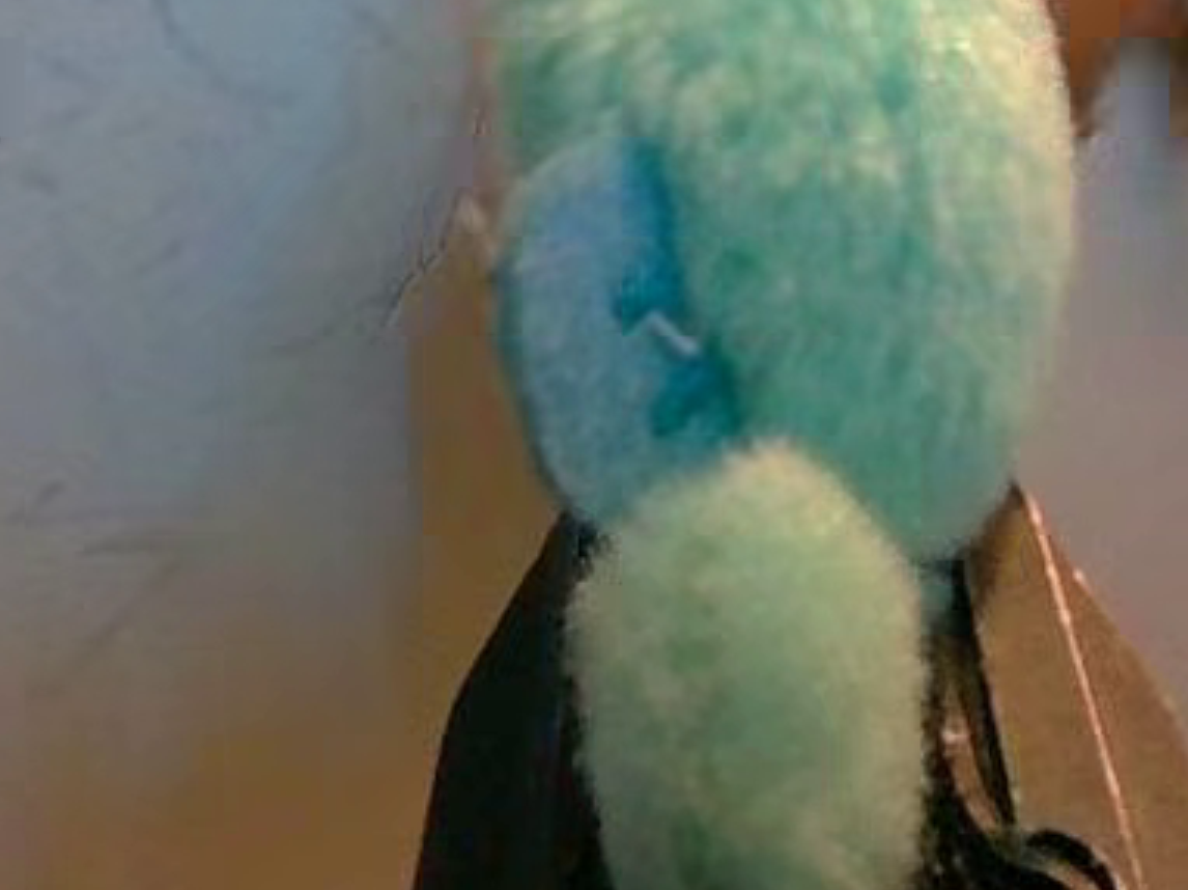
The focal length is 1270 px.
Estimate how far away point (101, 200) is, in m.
0.095
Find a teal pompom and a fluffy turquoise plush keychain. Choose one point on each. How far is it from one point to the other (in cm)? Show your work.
Teal pompom: pixel (751, 658), depth ≈ 6.0 cm
Fluffy turquoise plush keychain: pixel (785, 256), depth ≈ 6.6 cm
Gap in the image plane ≈ 1.9 cm
Depth gap = 6.6 - 6.0 = 0.6 cm
Straight-line distance = √(gap in the image plane² + depth gap²) = √(1.9² + 0.6²) = 2.0 cm
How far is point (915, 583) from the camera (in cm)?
7.6
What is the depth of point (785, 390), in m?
0.067
